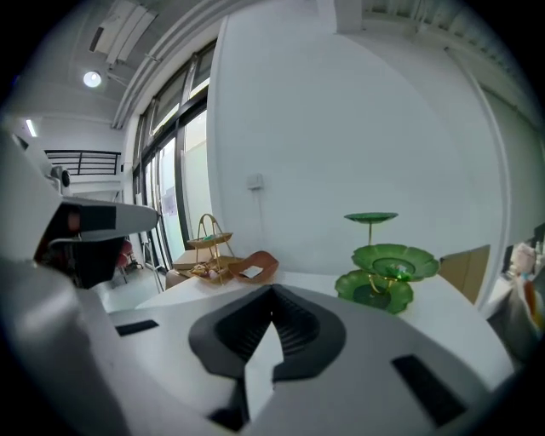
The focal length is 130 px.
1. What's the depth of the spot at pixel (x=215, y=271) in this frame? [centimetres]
roughly 60.1 centimeters
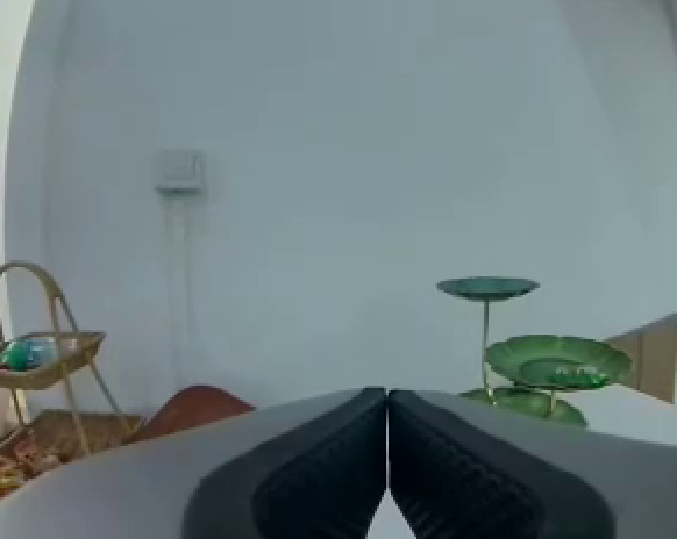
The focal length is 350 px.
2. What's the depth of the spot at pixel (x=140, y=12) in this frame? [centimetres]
roughly 58.6 centimeters
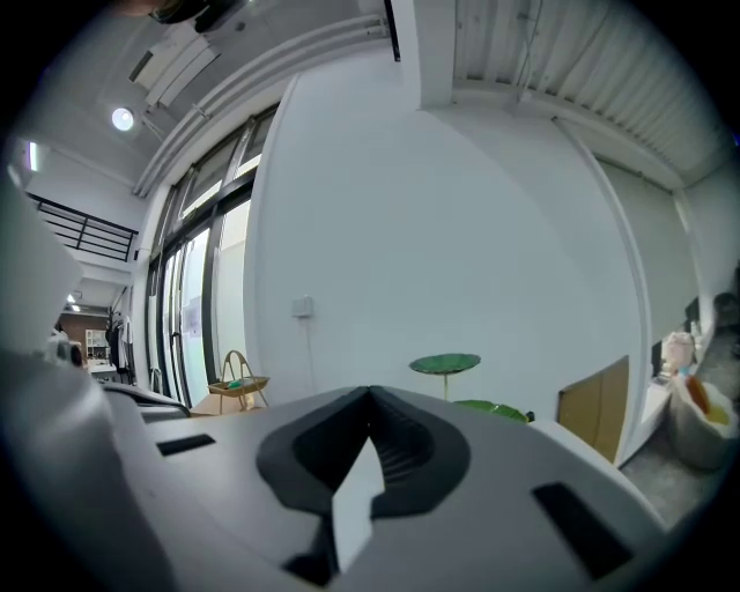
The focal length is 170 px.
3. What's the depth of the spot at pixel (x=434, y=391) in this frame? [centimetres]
roughly 59.6 centimeters
